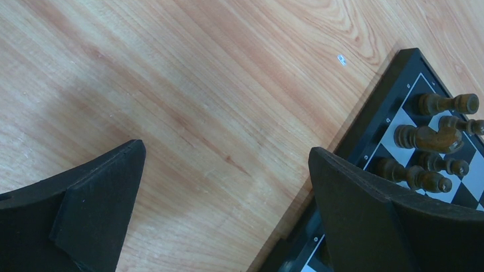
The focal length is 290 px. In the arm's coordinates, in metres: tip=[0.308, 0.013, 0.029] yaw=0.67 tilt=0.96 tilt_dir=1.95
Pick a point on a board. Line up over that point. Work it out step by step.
Board: pixel (411, 80)
Where the gripper would land: (212, 147)
Gap right in the image ≈ 0.144 m
Gap up in the image ≈ 0.048 m
Image right, in the arm's axes = (cos(yaw), sin(yaw)) = (cos(0.67), sin(0.67)) = (0.784, 0.621)
Image up, in the arm's axes = (-sin(yaw), cos(yaw)) = (-0.621, 0.784)
Move = gap right * image right + gap up * image up = 0.144 * (0.784, 0.621) + 0.048 * (-0.621, 0.784) = (0.083, 0.127) m
New position = tip + move = (0.308, 0.013) + (0.083, 0.127) = (0.391, 0.140) m
Length of the move = sqrt(0.083^2 + 0.127^2) = 0.152 m
Lined up already (within 0.02 m)? 0.152 >= 0.02, so no
